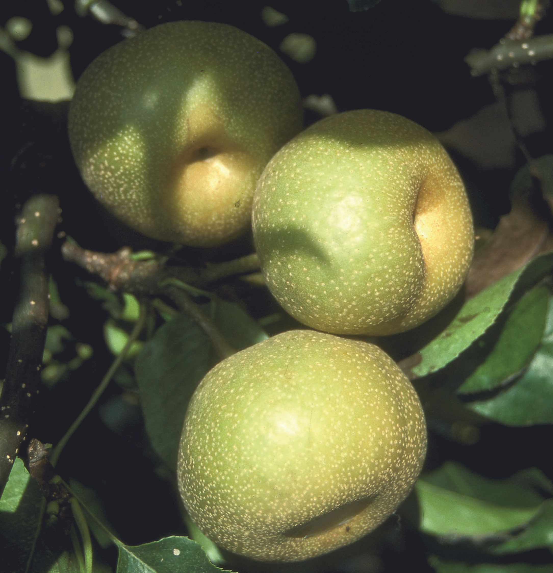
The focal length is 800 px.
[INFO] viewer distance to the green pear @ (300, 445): 21.2 cm.
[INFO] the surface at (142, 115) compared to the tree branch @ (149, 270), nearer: The surface at (142, 115).
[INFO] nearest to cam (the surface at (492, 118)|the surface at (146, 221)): The surface at (146, 221).
